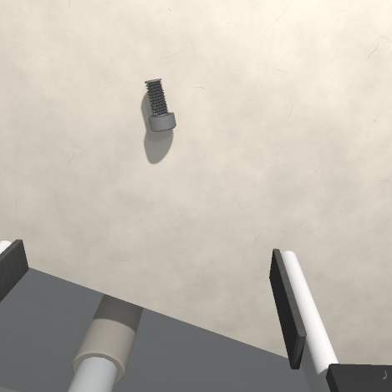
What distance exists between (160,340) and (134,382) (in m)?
0.34

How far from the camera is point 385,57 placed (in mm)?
353

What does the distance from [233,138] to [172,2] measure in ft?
0.54

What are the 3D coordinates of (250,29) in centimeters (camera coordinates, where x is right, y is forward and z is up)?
(6.2, 35.2, 18.5)

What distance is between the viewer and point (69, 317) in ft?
5.00

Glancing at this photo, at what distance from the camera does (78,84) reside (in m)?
0.39

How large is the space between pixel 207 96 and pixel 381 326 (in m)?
0.47

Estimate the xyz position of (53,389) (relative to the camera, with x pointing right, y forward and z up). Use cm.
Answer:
(-73.3, 173.8, -100.2)

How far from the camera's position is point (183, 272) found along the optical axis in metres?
0.49

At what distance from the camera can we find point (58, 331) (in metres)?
1.56

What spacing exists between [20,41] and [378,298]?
0.60 meters

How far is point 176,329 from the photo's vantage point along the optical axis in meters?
1.52

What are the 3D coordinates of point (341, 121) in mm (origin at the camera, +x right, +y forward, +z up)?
(181, 386, 92)

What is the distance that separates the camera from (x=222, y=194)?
43.6cm

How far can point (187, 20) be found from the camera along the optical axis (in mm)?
354

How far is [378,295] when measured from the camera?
49.2cm
